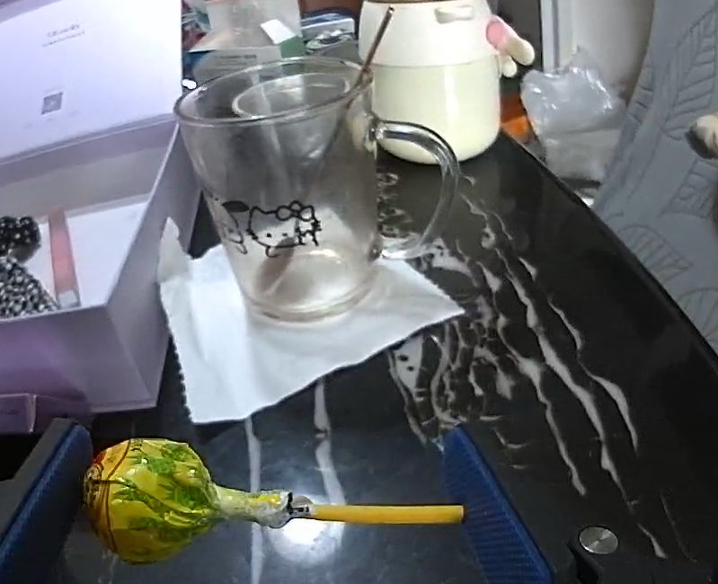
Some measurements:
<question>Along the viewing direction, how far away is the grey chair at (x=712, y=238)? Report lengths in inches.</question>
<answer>14.8 inches</answer>
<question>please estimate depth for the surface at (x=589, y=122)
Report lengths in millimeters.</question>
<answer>1818 millimeters</answer>
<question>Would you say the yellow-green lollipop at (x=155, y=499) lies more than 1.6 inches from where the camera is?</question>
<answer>yes</answer>
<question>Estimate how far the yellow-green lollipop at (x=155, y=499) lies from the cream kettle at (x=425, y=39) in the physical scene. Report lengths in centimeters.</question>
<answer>30.7 centimeters</answer>
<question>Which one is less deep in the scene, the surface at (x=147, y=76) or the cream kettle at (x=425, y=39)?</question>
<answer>the cream kettle at (x=425, y=39)</answer>
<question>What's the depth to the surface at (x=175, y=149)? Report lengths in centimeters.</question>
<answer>33.0 centimeters</answer>
